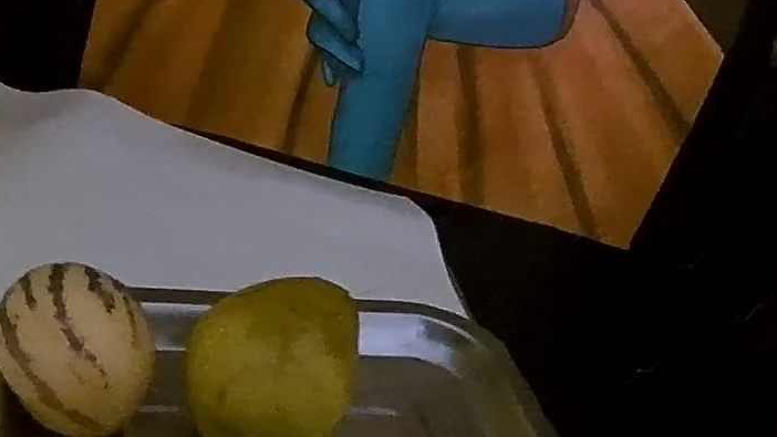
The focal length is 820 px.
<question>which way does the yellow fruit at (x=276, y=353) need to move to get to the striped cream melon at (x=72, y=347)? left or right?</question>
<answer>left</answer>
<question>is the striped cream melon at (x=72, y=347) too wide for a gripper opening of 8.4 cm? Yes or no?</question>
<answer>No</answer>
